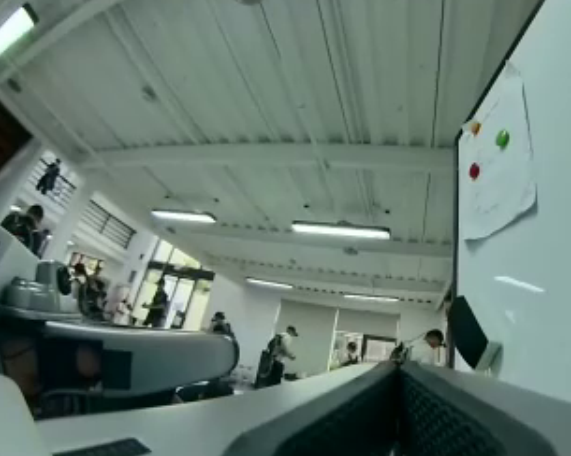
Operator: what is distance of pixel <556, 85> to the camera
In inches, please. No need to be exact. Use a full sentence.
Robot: The camera sees pixel <556, 85> at a depth of 8 inches.
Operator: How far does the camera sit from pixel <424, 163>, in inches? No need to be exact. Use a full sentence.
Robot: Pixel <424, 163> has a depth from the camera of 82 inches.
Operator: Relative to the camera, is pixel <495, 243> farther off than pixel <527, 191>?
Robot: Yes
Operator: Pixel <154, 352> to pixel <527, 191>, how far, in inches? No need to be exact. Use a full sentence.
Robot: Measured in 3D, the distance from pixel <154, 352> to pixel <527, 191> is 15 inches.
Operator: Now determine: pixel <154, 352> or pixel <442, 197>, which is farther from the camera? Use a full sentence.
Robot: Looking at pixel <154, 352> and pixel <442, 197>, the one further back is pixel <442, 197>.
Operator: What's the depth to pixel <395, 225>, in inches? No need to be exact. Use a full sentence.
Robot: Pixel <395, 225> is at a depth of 137 inches.
